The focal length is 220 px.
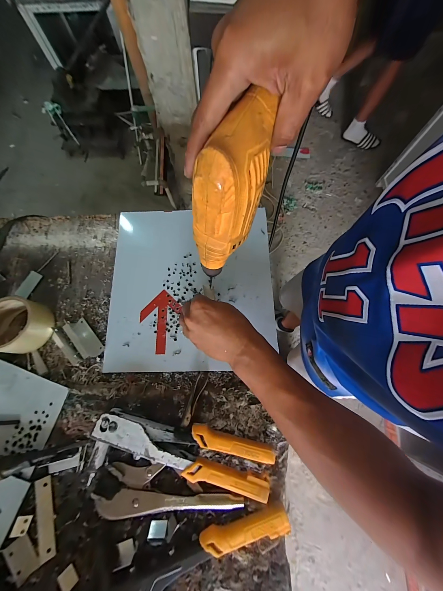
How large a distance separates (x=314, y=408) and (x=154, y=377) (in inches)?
9.40

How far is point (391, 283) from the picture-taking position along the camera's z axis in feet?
0.747

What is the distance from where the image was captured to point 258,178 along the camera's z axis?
0.603 ft

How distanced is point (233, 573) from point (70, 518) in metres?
0.228

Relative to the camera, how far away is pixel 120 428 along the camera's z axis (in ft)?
1.003

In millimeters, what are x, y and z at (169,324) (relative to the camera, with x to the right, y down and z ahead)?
(-88, 50, 379)

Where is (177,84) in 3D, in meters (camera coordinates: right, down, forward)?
(-0.160, -0.771, 0.821)

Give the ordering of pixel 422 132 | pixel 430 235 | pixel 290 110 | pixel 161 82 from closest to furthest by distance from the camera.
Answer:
1. pixel 290 110
2. pixel 430 235
3. pixel 161 82
4. pixel 422 132

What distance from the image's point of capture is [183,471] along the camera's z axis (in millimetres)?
289

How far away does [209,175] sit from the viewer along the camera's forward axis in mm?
162

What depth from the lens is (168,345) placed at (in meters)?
0.368

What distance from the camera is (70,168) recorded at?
1.678 m

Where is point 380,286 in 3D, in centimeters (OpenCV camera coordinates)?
(17.4, -0.9, 24.4)

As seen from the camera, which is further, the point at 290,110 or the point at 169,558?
the point at 169,558

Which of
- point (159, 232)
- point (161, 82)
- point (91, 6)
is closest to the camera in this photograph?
point (159, 232)

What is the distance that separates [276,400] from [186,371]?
160mm

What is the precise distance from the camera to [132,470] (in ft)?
1.029

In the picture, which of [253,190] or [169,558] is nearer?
[253,190]

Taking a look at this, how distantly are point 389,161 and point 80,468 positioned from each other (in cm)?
215.9

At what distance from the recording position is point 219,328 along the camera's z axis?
280 mm

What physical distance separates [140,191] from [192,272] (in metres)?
1.467

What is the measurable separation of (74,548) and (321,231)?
1587mm

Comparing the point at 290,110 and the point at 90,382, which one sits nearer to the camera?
the point at 290,110
